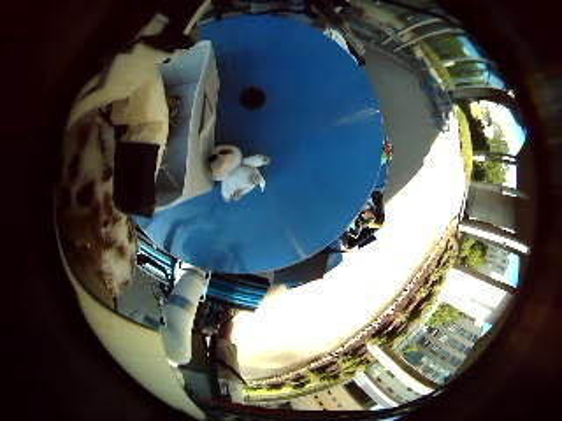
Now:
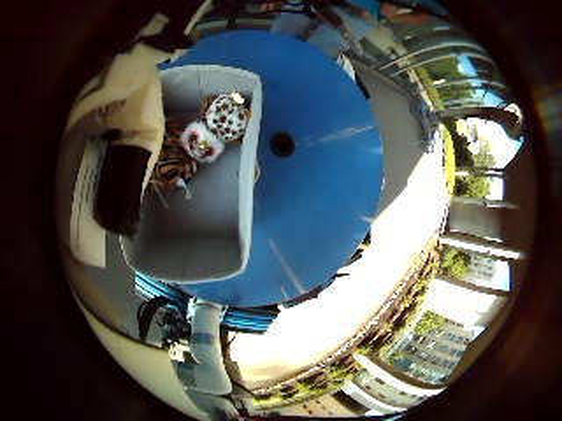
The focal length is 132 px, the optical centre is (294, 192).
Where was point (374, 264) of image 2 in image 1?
[390, 248]
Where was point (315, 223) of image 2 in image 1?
[295, 179]
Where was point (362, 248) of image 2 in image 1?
[375, 227]
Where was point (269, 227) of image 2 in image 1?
hidden
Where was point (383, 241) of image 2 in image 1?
[398, 224]
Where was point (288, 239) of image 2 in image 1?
[264, 195]
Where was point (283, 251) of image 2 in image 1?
[259, 209]
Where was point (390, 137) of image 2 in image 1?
[400, 113]
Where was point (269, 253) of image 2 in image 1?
[244, 210]
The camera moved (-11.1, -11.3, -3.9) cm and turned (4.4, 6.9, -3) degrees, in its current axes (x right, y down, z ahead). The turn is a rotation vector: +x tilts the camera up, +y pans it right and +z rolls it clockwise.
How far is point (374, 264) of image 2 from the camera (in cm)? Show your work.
In image 1: (390, 248)
Lens distortion: too large to triangulate
Depth by eye ~ 198.0 cm
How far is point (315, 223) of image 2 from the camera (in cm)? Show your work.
In image 1: (295, 179)
Lens distortion: small
With the camera's turn undone = (295, 179) rotated by (-4.4, -6.9, 3) degrees = (279, 189)
Parallax in x = 279 - 315 = -36 px
Pixels from centre = 279 - 294 = -15 px
Depth = (focal length * move right - pixels from centre * move ahead) / parallax = (132 * (-11.1) - (-15) * (-3.9)) / (-36) = (-1465.2 - 58.5) / (-36) = -1523.7 / (-36) = 42.3 cm
